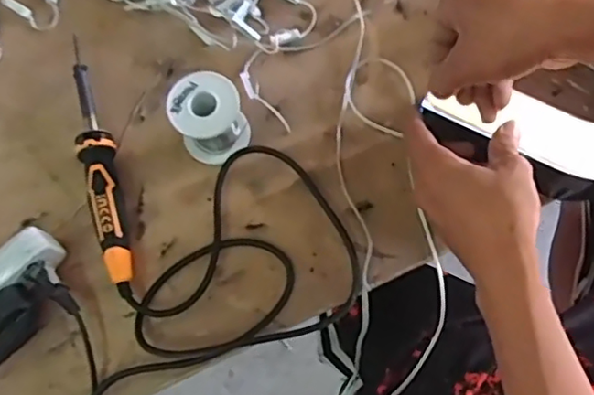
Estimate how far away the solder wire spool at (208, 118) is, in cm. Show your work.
Edges: (184, 76), (232, 154)
Physical size parallel to the image plane ≈ 7.3 cm
Apparent size = √((232 - 184)² + (154 - 76)²) = 92 px
Focal length ≈ 590 px
Distance from the camera = focal length · physical size / apparent size = 590 · 7.3 / 92 = 46.8 cm
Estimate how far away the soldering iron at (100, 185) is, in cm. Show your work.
Edges: (77, 42), (111, 282)
Physical size parallel to the image plane ≈ 19.7 cm
Apparent size = √((111 - 77)² + (282 - 42)²) = 242 px
Distance from the camera = focal length · physical size / apparent size = 590 · 19.7 / 242 = 48.0 cm
